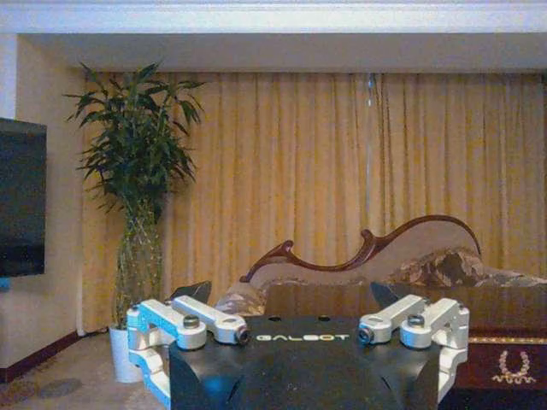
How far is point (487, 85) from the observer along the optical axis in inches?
117.43

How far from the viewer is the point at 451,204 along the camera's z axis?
2.94 meters

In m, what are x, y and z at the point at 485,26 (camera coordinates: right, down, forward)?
(1.368, -1.185, 2.168)

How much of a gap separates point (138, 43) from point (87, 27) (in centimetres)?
31.9

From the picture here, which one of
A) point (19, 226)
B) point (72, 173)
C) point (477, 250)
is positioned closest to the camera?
point (19, 226)

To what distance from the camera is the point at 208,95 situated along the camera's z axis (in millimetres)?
2975

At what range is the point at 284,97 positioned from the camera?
2.96 metres

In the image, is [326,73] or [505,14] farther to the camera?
[326,73]

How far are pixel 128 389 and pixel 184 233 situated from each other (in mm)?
1260

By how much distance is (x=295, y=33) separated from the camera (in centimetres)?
221.3

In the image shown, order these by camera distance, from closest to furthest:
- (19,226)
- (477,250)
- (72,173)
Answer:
(19,226), (477,250), (72,173)

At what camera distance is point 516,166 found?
2.95 m

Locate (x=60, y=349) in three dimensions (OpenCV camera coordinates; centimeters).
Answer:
(-169.0, 110.7, 262.3)

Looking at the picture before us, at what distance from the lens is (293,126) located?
9.692 feet

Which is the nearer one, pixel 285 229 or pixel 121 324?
pixel 121 324

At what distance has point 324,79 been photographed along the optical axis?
296.6 centimetres

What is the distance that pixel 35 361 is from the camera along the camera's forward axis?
7.796ft

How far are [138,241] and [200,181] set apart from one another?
84.5 cm

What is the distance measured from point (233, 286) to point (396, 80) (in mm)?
2268

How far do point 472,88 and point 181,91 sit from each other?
258.6 centimetres

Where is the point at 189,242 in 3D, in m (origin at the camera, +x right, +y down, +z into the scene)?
(-0.745, 0.286, 2.923)

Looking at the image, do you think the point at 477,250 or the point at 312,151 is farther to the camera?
the point at 312,151

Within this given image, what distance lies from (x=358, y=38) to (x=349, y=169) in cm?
105.1
